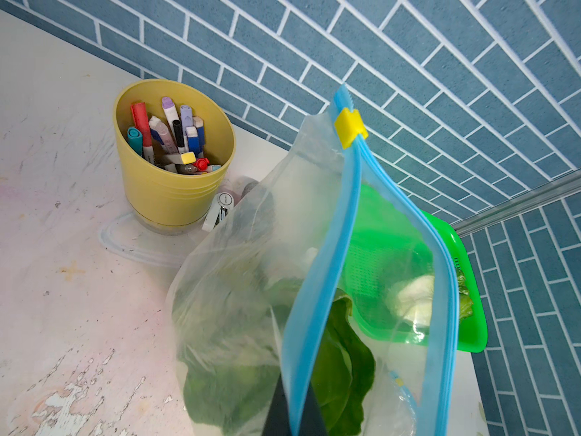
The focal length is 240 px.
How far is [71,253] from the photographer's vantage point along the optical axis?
29.8 cm

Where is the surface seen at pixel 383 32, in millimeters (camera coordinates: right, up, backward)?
(137, 254, -376)

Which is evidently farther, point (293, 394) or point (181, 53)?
point (181, 53)

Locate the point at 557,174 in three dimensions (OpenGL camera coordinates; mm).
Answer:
(625, 95, -571)

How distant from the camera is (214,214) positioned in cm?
38.1

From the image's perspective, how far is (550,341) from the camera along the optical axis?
0.52 metres

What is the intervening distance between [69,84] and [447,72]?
592mm

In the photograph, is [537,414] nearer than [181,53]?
No

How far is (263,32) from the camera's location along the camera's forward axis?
0.39m

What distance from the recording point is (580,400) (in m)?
0.46

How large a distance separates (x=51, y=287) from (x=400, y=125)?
595mm

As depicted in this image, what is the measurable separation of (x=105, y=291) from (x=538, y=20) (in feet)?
2.16

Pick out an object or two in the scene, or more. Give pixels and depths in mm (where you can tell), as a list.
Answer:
- zipper bag (239, 264)
- yellow pen cup (175, 193): 263 mm
- yellow slider (348, 126)

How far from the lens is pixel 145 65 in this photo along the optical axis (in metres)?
0.44

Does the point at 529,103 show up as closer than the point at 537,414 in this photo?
Yes

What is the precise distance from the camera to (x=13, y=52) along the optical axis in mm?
368

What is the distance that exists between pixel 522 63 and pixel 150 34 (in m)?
0.58

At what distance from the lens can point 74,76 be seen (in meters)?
0.39
